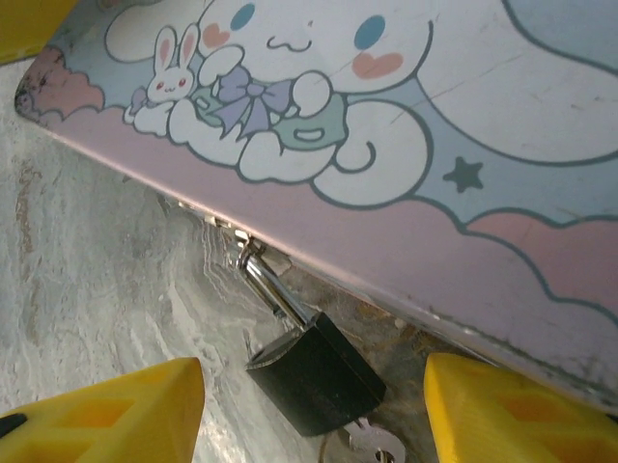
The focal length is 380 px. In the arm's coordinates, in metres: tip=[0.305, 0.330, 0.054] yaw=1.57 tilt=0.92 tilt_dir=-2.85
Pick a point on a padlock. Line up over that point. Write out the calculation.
Padlock: at (311, 378)
Where the gripper would land: (314, 374)
Offset right in the image ≈ -0.001 m
Offset up in the image ≈ -0.001 m
Image right, in the arm's axes = (cos(yaw), sin(yaw)) = (cos(1.57), sin(1.57)) = (0.001, 1.000)
Image up, in the arm's axes = (-sin(yaw), cos(yaw)) = (-1.000, 0.001)
Move = offset right × image right + offset up × image up = -0.001 × (0.001, 1.000) + (-0.001) × (-1.000, 0.001) = (0.001, -0.001) m
Goal = tip + move = (0.305, 0.330) + (0.001, -0.001) = (0.306, 0.329) m
Length of the move = √(0.001² + (-0.001)²) = 0.001 m
Lined up to begin with (within 0.02 m)? 0.001 < 0.02, so yes
